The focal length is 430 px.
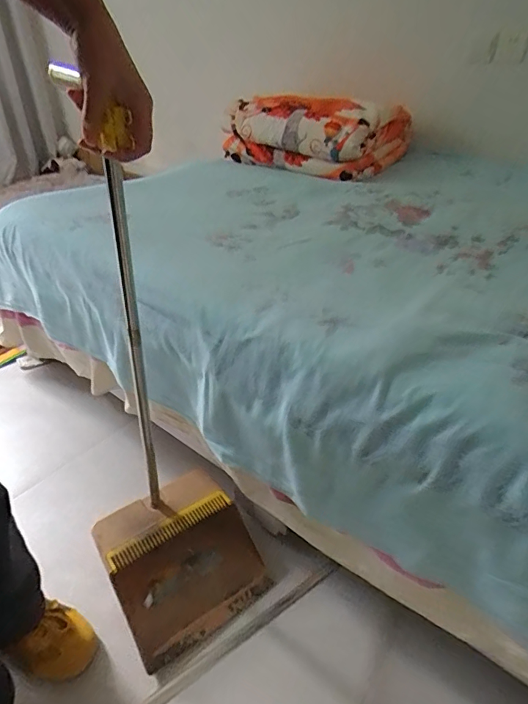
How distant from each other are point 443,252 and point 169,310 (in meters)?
0.649

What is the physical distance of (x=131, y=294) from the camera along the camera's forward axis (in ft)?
1.931

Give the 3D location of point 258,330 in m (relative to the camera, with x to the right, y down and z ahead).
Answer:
(-0.010, -0.035, 0.715)

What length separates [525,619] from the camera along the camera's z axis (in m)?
0.522

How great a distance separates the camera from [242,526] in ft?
2.869

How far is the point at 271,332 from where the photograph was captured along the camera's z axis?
2.308ft

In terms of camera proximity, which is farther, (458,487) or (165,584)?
(165,584)

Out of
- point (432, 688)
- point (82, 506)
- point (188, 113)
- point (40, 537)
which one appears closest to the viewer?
point (432, 688)

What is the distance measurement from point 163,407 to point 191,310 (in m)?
0.262

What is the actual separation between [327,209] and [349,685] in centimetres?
108.0

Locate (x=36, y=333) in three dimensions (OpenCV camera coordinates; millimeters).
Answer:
(-657, -52, 1255)

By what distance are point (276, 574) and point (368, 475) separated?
396 mm

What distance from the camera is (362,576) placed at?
2.399ft

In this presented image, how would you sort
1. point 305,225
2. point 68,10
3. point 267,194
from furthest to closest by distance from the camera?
point 267,194, point 305,225, point 68,10

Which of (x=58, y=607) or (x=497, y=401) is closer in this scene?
(x=497, y=401)

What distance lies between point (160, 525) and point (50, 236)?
72.5 cm

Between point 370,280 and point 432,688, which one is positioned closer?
point 432,688

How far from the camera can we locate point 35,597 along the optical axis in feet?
2.427

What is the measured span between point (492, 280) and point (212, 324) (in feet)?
1.910

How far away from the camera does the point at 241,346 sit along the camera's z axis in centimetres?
71.7

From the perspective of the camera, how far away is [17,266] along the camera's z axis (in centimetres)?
112.5

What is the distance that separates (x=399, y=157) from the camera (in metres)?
1.625

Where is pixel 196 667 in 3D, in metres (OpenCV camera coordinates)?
(-0.095, 0.443, 0.609)
